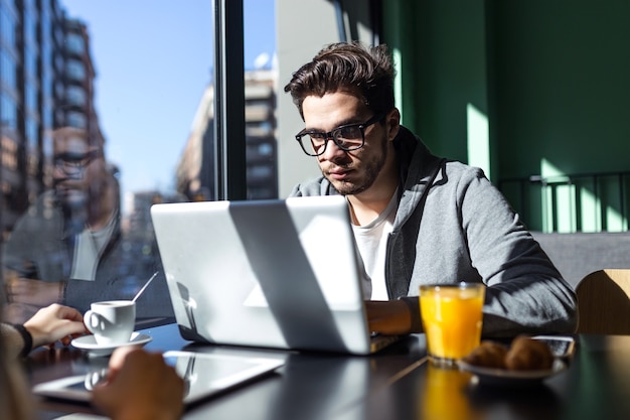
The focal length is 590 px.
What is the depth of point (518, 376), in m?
0.625
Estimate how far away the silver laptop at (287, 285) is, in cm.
82.0
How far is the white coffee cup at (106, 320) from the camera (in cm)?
86.8
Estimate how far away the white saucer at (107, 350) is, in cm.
86.9
